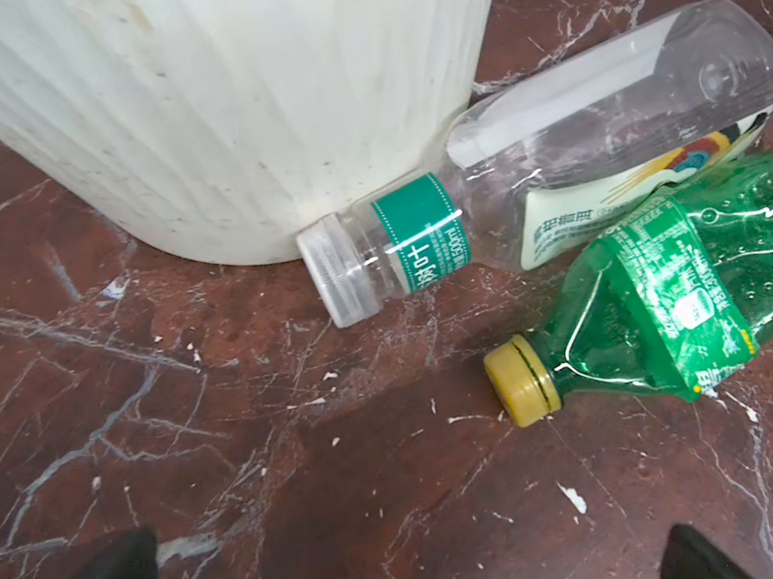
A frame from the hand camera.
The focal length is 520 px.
Query: with the gripper stationary, does the crushed green bottle need to move left to line up with it?
Result: Yes
Query: In which horizontal direction must the yellow cap near (520,377) be translated to be centred in the frame?
Result: Left
Query: Which horizontal direction in the frame leads the white cap near (346,288) to the crushed green bottle?
Result: Right
Query: If the robot picked up the white cap near (346,288), which way would it have to carry it in the image to reach the yellow cap near (520,377), down or up?
Result: Down
Query: Suppose the gripper extends 0.2 m forward. Do the fingertips end up short of the point level with the white cap near (346,288)?
Result: No
Query: Does forward motion of 0.06 m put the gripper's fingertips on the far side of the point level with the yellow cap near (520,377)?
Result: No
Query: Judging by the image, which way, down or up, should the crushed green bottle go to reach the yellow cap near (520,377)?
Result: Down
